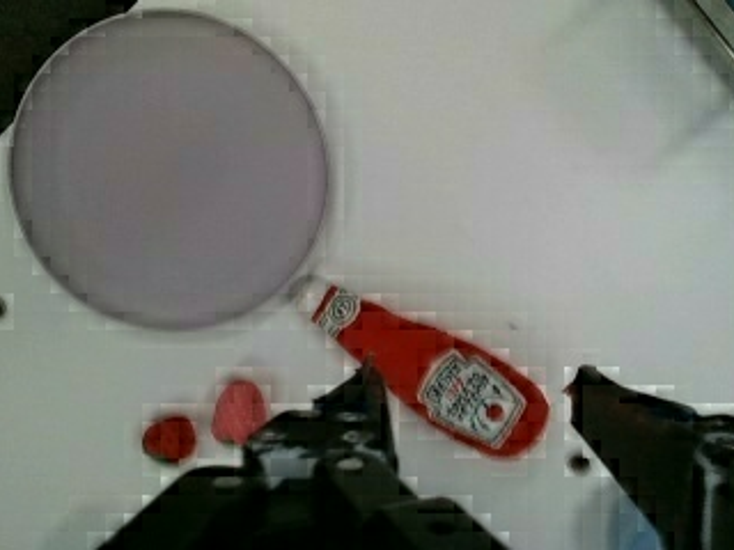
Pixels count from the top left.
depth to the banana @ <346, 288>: Banana not visible.
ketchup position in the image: <434, 372>
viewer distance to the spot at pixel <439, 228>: 55.9 cm.
